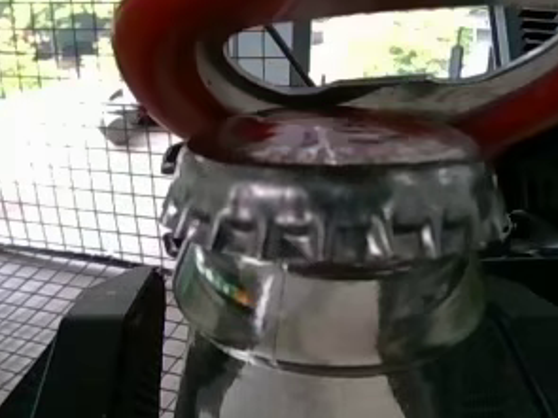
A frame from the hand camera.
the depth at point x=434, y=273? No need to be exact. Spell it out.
seven centimetres
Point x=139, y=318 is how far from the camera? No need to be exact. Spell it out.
eight centimetres
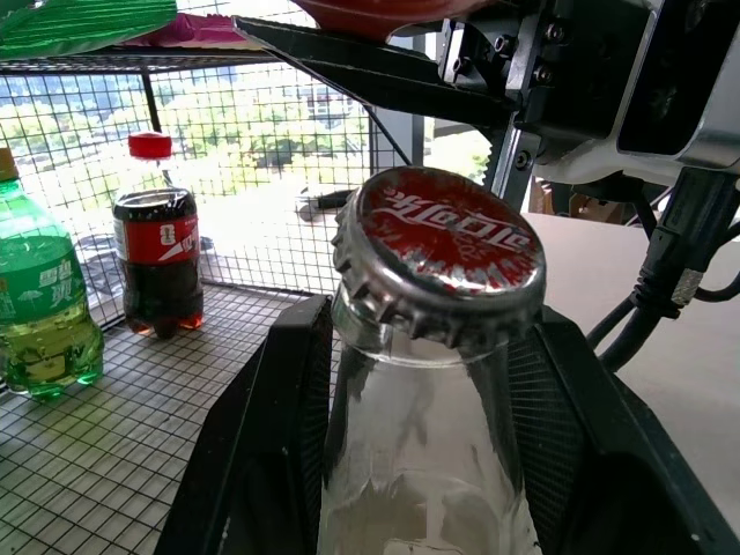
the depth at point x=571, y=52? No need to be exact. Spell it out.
eleven centimetres
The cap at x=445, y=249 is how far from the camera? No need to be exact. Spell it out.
seven centimetres
